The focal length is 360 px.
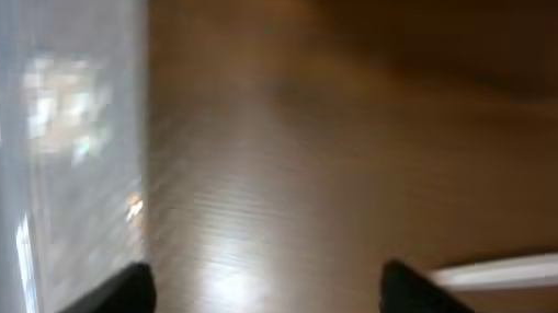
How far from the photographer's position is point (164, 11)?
15.7cm

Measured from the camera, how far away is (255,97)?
16.5 centimetres

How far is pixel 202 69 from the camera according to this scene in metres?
0.163

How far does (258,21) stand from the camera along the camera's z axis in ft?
0.516

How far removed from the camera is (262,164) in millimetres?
173

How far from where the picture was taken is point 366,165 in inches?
6.76

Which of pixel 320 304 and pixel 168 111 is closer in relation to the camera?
pixel 168 111

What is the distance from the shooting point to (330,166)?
0.172 m

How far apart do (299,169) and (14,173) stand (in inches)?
5.71

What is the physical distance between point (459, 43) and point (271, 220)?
118 mm

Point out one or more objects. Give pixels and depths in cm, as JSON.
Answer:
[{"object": "white utensil", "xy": [527, 270], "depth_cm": 18.1}]

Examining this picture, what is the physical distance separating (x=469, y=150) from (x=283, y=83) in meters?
0.091

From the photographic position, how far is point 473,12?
154 millimetres

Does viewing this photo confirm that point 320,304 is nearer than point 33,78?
No

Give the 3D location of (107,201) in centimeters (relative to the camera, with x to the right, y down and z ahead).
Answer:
(-8.6, 2.3, 17.4)

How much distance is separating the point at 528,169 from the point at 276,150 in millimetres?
117

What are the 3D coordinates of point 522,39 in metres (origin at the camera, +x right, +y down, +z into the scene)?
(0.104, -0.050, 0.156)
